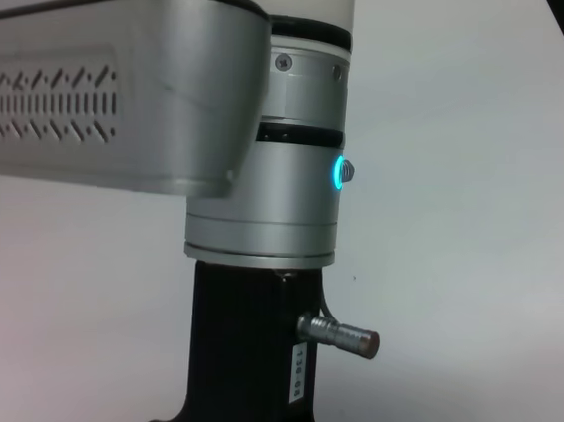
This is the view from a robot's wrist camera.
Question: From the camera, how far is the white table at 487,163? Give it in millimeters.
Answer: 510 millimetres

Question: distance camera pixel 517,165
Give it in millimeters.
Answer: 505 millimetres

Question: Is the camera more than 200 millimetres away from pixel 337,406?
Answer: yes

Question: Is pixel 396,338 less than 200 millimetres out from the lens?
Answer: no

